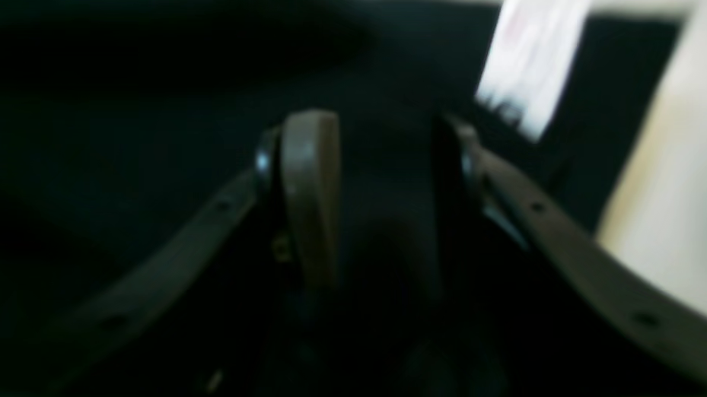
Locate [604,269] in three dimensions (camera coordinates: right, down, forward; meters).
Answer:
(0.039, 0.011, 0.063)

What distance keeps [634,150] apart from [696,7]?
0.314 feet

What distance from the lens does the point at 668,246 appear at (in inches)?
7.15

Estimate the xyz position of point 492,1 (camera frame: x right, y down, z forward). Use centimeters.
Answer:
(6.1, -8.7, 17.5)

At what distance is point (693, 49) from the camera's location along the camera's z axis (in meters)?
0.195

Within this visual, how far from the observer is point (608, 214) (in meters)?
0.175

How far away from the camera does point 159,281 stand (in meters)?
0.066

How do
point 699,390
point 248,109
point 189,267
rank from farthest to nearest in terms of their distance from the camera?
1. point 248,109
2. point 189,267
3. point 699,390

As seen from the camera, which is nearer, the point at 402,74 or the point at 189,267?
the point at 189,267

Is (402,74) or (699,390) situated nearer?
(699,390)

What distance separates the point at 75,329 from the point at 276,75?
0.393ft

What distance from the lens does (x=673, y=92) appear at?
0.191 m

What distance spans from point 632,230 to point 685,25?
0.113 m

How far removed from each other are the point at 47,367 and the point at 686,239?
0.757ft

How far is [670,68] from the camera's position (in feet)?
0.628

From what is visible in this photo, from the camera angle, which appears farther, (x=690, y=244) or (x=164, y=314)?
(x=690, y=244)

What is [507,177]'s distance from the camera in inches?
3.51

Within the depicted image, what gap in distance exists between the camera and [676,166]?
0.186m

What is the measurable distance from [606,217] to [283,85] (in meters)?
0.148

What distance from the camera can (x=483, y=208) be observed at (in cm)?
8.6

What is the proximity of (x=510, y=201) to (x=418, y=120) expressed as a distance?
0.086 metres

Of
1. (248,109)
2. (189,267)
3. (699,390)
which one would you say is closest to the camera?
(699,390)

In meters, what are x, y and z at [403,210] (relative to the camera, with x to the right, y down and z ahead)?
(0.020, 0.004, 0.160)
